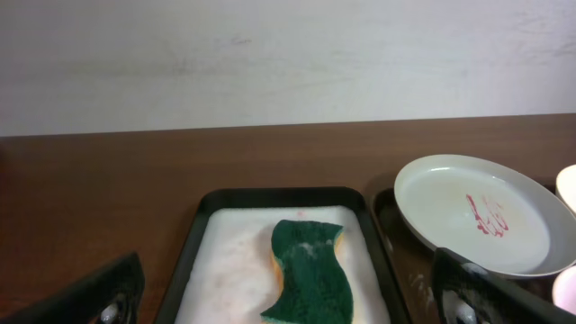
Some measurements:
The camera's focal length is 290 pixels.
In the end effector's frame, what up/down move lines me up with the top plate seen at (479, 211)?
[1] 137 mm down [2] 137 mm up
1
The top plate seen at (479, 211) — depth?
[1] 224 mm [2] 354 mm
2
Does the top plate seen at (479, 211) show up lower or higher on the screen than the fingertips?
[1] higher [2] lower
1
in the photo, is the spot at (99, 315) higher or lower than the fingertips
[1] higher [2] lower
2
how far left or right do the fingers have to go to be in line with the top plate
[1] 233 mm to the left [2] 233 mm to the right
2
